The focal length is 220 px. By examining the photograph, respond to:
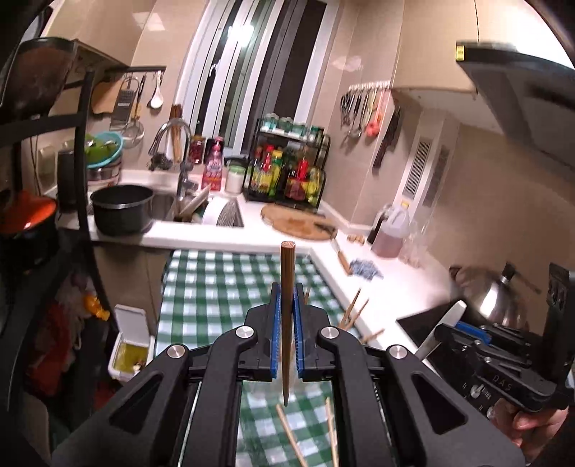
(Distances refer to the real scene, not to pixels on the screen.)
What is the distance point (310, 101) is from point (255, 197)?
0.682 meters

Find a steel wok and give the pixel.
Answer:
[492, 298]

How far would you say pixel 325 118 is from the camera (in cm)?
115.6

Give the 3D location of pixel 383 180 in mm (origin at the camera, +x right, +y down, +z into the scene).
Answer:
(427, -238, 900)

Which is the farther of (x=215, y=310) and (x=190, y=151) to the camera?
(x=190, y=151)

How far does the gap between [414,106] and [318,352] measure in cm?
108.7

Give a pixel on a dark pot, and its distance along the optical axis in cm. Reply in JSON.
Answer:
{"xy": [122, 208], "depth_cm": 47.4}

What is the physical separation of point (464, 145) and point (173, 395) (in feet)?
3.811

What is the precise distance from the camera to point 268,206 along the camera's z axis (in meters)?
1.039

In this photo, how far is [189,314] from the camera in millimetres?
456

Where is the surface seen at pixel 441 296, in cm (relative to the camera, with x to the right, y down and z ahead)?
(60.3, 24.6, 68.9)

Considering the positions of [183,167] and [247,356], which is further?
[183,167]

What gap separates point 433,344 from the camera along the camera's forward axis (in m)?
0.160

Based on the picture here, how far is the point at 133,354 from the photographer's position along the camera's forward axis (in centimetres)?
66.3

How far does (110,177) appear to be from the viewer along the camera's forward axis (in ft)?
2.638

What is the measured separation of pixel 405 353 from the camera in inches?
2.44

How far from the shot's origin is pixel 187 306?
0.477 metres

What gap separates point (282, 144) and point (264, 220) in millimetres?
484

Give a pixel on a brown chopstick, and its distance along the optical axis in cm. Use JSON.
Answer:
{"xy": [286, 308], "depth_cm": 11.1}

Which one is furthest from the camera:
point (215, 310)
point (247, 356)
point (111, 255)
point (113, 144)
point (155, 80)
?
point (155, 80)
